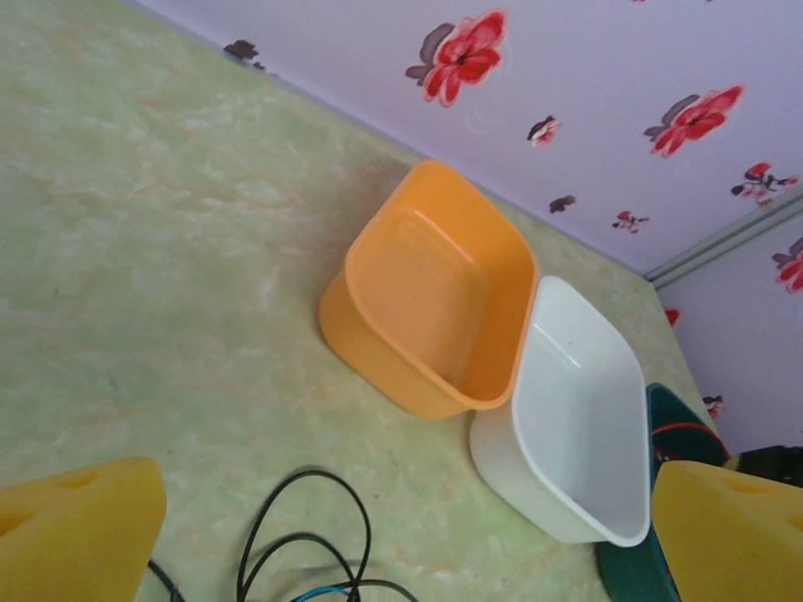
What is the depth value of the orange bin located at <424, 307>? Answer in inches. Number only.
18.1
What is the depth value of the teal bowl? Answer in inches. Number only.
15.7
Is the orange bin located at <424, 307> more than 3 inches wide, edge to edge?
yes
